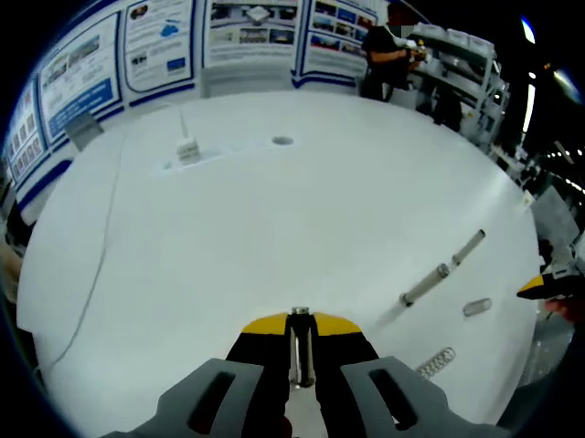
So how far away from us is the surface at x=149, y=307 in this picture? I need it in m. Use a full sentence. The surface at x=149, y=307 has a depth from the camera of 0.124 meters.
Do you think the surface at x=303, y=235 or the surface at x=353, y=97 is closer to the camera? Use a full sentence. When the surface at x=303, y=235 and the surface at x=353, y=97 are compared by distance to the camera, the closer is the surface at x=303, y=235.
Is the surface at x=265, y=282 more distant from the camera than 0.3 meters? No
How much distance lies between the surface at x=219, y=203 and the surface at x=264, y=219, point to point? I need it in m. Use a full sentence. Measured in 3D, the distance from the surface at x=219, y=203 to the surface at x=264, y=219 is 0.060 meters.
Now find how far the surface at x=187, y=268 is from the surface at x=265, y=282. I need it in m. Use a full sentence. The distance of the surface at x=265, y=282 from the surface at x=187, y=268 is about 0.075 meters.
Depth comparison between the surface at x=264, y=219 and the surface at x=187, y=268: which is farther? Use a full sentence. Between the surface at x=187, y=268 and the surface at x=264, y=219, the one that lies farther from the camera is the surface at x=264, y=219.
Where along the depth axis is the surface at x=219, y=203, counting from the camera? I need it in m. Use a full sentence. By my estimate, the surface at x=219, y=203 is 0.217 meters from the camera.
